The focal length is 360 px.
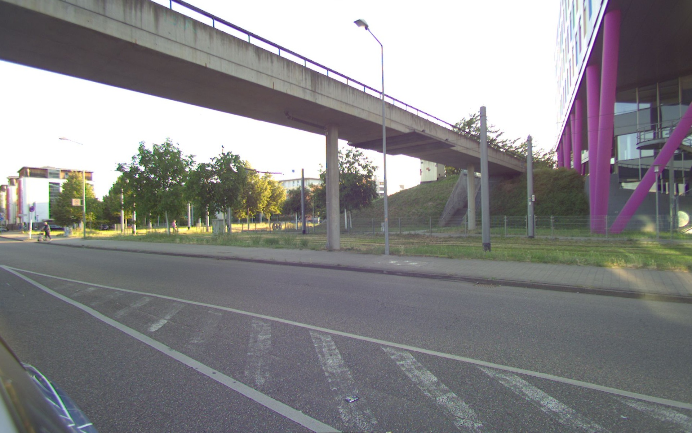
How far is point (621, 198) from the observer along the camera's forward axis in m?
30.0

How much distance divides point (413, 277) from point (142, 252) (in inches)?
590

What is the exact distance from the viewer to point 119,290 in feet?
26.1

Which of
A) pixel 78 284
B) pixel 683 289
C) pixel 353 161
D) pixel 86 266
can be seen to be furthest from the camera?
pixel 353 161

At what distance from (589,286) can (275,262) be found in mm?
9588

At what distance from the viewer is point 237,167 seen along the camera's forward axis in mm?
24112

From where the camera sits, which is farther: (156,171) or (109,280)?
(156,171)

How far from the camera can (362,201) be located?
110 ft

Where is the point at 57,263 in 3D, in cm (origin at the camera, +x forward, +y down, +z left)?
(1344, 177, 1058)

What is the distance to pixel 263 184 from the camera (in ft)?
182

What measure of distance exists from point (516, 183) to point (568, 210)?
7355mm

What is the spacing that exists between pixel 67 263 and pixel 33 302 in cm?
838

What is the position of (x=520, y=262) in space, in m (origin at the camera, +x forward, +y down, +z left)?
(11.25, 1.45, -5.63)

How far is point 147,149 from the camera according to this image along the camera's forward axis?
92.7 ft

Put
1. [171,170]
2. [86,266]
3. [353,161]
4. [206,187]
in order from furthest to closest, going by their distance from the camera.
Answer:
1. [353,161]
2. [171,170]
3. [206,187]
4. [86,266]

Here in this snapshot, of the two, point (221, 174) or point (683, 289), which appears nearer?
point (683, 289)

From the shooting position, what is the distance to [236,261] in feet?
47.5

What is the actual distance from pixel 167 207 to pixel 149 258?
40.0 ft

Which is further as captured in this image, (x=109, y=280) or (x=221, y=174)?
(x=221, y=174)

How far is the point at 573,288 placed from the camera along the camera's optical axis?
25.7 ft

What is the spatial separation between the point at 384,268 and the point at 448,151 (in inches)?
642

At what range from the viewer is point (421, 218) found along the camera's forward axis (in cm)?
3911

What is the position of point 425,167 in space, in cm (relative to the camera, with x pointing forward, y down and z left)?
(4703, -608, -1110)
